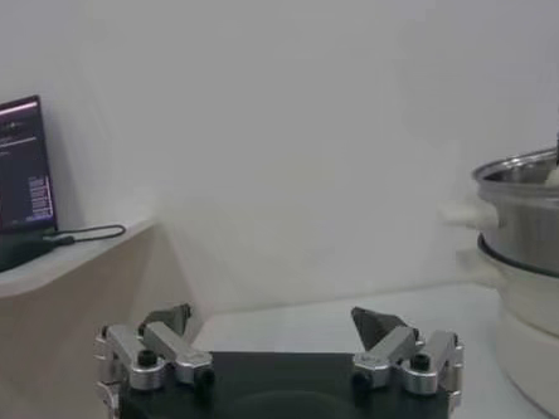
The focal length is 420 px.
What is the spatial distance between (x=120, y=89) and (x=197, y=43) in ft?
0.550

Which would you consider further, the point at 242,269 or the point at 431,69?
the point at 242,269

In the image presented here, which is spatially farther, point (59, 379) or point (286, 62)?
point (59, 379)

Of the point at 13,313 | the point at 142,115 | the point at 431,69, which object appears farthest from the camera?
the point at 13,313

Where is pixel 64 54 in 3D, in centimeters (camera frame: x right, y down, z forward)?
(-40.3, -29.0, 75.1)

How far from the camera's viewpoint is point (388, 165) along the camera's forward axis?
70.0cm

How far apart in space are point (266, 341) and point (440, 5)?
1.914 feet

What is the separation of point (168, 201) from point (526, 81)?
62.4 centimetres

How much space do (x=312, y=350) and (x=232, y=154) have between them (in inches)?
14.03

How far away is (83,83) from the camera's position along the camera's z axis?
75.4 centimetres

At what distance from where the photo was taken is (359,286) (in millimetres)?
733

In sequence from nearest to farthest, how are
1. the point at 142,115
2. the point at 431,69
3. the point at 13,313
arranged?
the point at 431,69 < the point at 142,115 < the point at 13,313

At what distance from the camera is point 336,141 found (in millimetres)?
705

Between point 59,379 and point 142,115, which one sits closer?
point 142,115

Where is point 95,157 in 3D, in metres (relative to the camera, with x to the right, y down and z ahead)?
(-0.353, -0.099, 0.770)

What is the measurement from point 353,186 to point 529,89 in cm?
30.2

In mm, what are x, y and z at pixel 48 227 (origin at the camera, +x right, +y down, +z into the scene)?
(-431, 33, 745)

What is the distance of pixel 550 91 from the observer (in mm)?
650

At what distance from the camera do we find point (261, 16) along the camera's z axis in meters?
0.692

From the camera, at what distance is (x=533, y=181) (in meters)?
0.497

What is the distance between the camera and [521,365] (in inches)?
15.92

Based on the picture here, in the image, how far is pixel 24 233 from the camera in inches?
29.50

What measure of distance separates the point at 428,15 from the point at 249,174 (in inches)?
14.98
